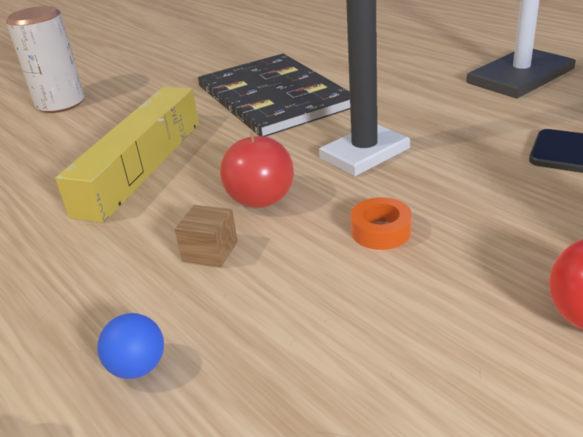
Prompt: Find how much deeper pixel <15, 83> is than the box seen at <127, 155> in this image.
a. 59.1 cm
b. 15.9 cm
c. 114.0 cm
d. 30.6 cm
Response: d. 30.6 cm

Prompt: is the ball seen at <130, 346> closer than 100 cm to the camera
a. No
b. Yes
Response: b. Yes

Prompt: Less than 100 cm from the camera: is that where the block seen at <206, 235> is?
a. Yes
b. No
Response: a. Yes

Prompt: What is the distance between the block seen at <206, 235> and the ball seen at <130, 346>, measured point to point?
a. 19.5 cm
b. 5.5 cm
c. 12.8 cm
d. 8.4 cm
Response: c. 12.8 cm

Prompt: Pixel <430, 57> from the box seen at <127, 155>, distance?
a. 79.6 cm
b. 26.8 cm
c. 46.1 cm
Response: c. 46.1 cm

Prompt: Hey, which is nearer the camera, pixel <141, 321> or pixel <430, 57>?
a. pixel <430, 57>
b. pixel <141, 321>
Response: b. pixel <141, 321>

